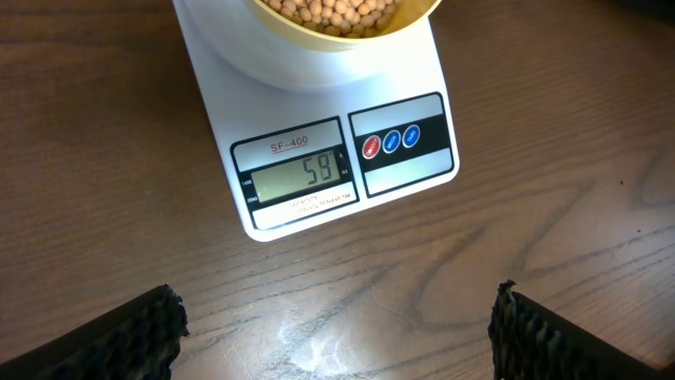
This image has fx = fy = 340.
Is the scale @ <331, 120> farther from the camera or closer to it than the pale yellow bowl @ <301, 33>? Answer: Farther.
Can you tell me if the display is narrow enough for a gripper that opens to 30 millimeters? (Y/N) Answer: Y.
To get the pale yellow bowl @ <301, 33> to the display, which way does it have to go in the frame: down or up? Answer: Down.
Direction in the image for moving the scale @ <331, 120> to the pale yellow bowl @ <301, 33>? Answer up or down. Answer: Up.
